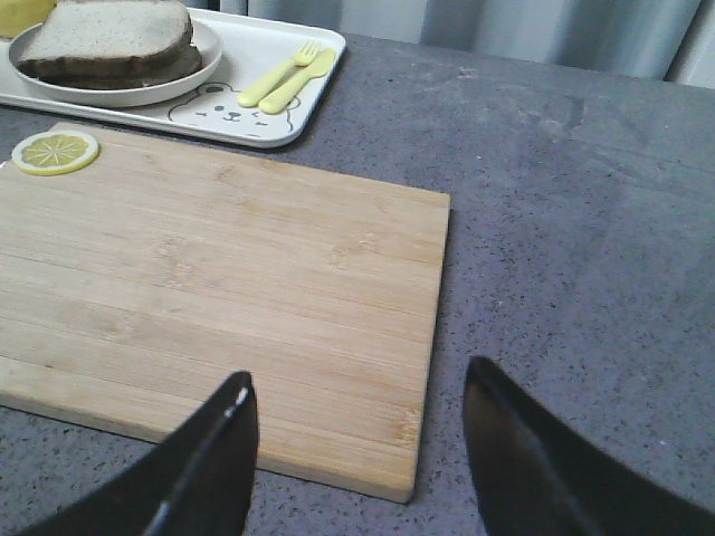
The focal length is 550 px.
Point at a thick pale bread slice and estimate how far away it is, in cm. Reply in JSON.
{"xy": [87, 38], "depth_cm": 49.7}
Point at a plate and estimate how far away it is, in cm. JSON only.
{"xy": [209, 45], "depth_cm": 59.1}
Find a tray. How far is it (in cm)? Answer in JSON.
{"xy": [207, 112], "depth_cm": 51.6}
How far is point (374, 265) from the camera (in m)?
0.360
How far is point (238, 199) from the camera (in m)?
0.400
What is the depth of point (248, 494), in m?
0.100
